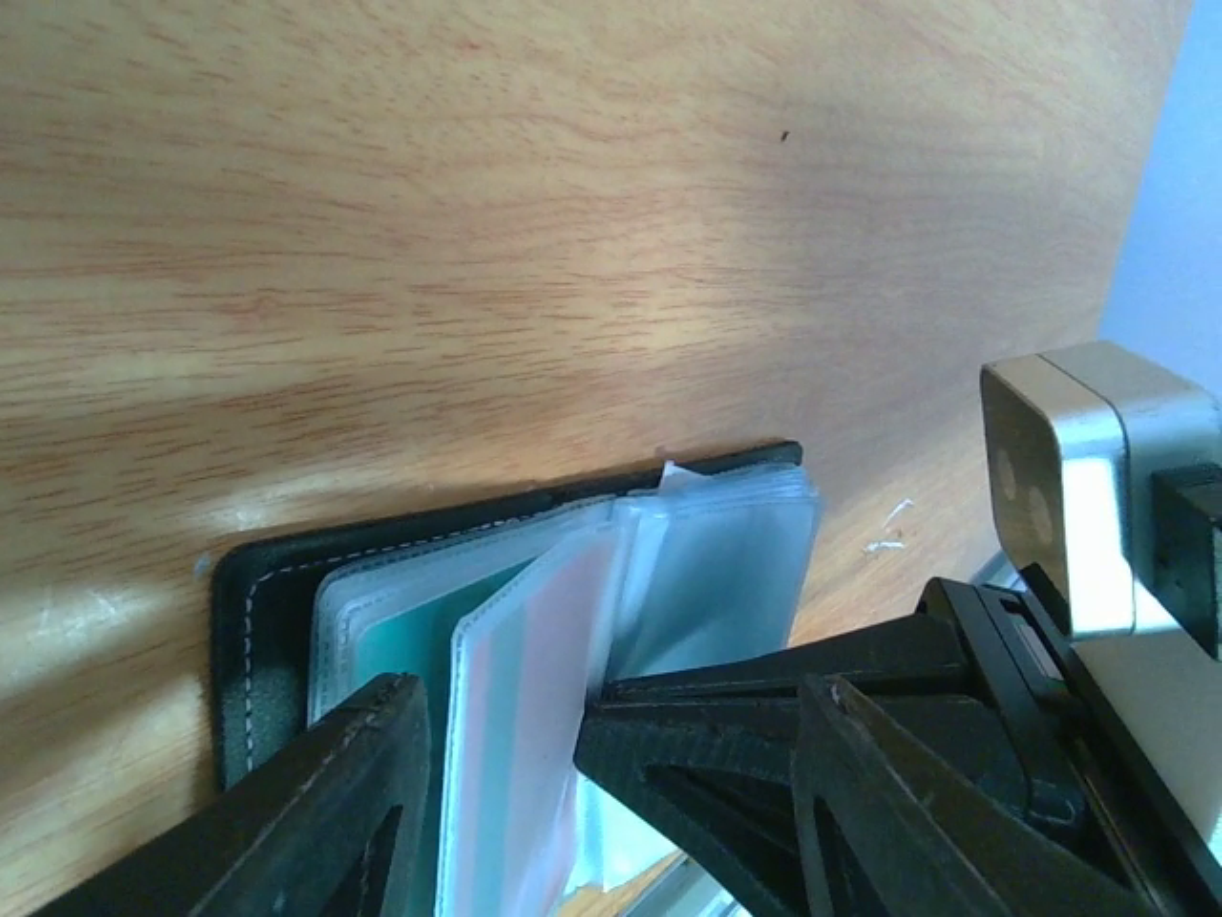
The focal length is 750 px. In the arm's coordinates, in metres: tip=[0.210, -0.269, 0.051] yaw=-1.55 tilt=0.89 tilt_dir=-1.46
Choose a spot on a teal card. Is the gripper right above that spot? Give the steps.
Teal card: pixel (411, 639)
Going straight down, the gripper lands at: (486, 644)
Offset right in the image ≈ -0.008 m
Offset up in the image ≈ 0.002 m
Image right, in the arm's axes = (cos(yaw), sin(yaw)) = (cos(-1.55), sin(-1.55)) = (0.021, -1.000)
Image up, in the arm's axes = (-sin(yaw), cos(yaw)) = (1.000, 0.021)
Move = offset right × image right + offset up × image up = -0.008 × (0.021, -1.000) + 0.002 × (1.000, 0.021) = (0.002, 0.008) m
New position = tip + move = (0.210, -0.269) + (0.002, 0.008) = (0.212, -0.261) m
Distance to move = √(0.002² + 0.008²) = 0.008 m
Lined up (within 0.02 m)? 0.008 < 0.02, so yes
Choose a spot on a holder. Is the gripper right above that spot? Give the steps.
Holder: pixel (258, 610)
Going straight down, the gripper lands at: (486, 644)
Offset right in the image ≈ -0.025 m
Offset up in the image ≈ 0.012 m
Image right, in the arm's axes = (cos(yaw), sin(yaw)) = (cos(-1.55), sin(-1.55)) = (0.021, -1.000)
Image up, in the arm's axes = (-sin(yaw), cos(yaw)) = (1.000, 0.021)
Move = offset right × image right + offset up × image up = -0.025 × (0.021, -1.000) + 0.012 × (1.000, 0.021) = (0.011, 0.025) m
New position = tip + move = (0.210, -0.269) + (0.011, 0.025) = (0.221, -0.244) m
Distance to move = √(0.011² + 0.025²) = 0.027 m
Lined up (within 0.02 m)? 0.027 ≥ 0.02, so no
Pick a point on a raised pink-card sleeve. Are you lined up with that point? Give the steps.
Raised pink-card sleeve: pixel (526, 707)
Going straight down, the gripper lands at: (486, 644)
Offset right in the image ≈ 0.011 m
Offset up in the image ≈ -0.020 m
Image right, in the arm's axes = (cos(yaw), sin(yaw)) = (cos(-1.55), sin(-1.55)) = (0.021, -1.000)
Image up, in the arm's axes = (-sin(yaw), cos(yaw)) = (1.000, 0.021)
Move = offset right × image right + offset up × image up = 0.011 × (0.021, -1.000) + (-0.020) × (1.000, 0.021) = (-0.020, -0.011) m
New position = tip + move = (0.210, -0.269) + (-0.020, -0.011) = (0.190, -0.280) m
Distance to move = √((-0.020)² + (-0.011)²) = 0.023 m
Lined up (within 0.02 m)? 0.023 ≥ 0.02, so no
